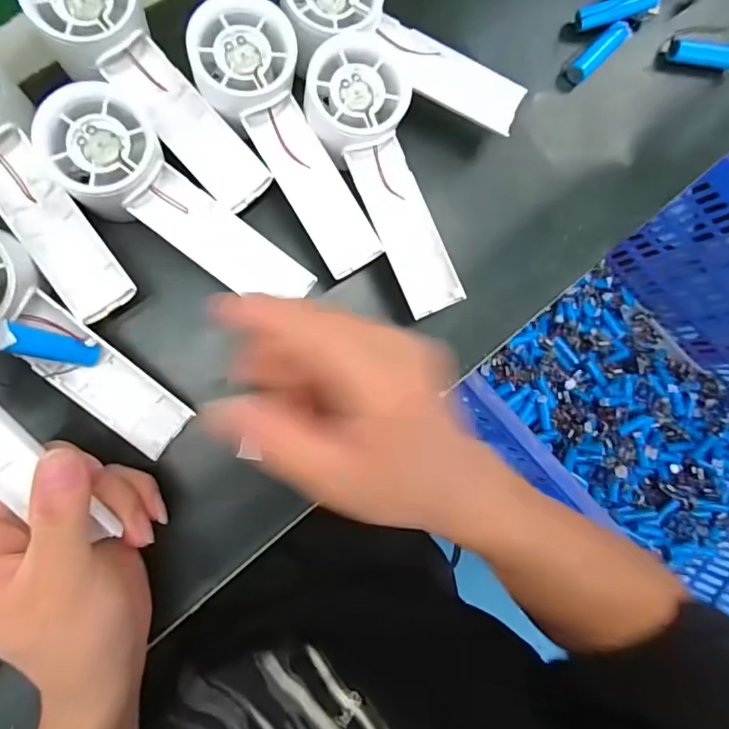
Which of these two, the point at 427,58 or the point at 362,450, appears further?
the point at 427,58

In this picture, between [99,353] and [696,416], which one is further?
[696,416]

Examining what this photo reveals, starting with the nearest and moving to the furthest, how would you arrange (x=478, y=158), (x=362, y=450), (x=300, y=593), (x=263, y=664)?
(x=362, y=450)
(x=263, y=664)
(x=478, y=158)
(x=300, y=593)

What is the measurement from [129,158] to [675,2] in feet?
1.36

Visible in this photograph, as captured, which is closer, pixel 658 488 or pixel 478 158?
pixel 478 158

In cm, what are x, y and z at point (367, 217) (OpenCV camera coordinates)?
(0.1, -8.6, 28.3)

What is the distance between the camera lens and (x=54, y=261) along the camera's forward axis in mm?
248

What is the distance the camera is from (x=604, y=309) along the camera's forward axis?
81.6 cm

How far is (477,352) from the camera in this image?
13.04 inches

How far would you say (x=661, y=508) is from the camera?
82.0 cm

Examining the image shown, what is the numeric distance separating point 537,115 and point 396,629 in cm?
41.1

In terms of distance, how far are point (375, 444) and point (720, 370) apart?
2.785 feet

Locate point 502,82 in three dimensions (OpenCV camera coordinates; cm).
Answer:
(8.4, -17.4, 29.7)

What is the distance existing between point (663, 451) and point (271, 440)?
802 mm

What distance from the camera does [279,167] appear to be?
271 mm

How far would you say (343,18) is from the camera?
0.26 m

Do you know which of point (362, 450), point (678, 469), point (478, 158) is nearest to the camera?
point (362, 450)

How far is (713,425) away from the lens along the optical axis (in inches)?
32.79

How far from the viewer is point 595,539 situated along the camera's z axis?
0.984 feet

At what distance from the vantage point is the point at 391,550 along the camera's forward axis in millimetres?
444

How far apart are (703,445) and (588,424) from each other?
0.686 ft

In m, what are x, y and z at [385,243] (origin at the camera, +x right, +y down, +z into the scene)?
(0.011, -0.072, 0.285)

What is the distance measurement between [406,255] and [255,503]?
6.81 inches
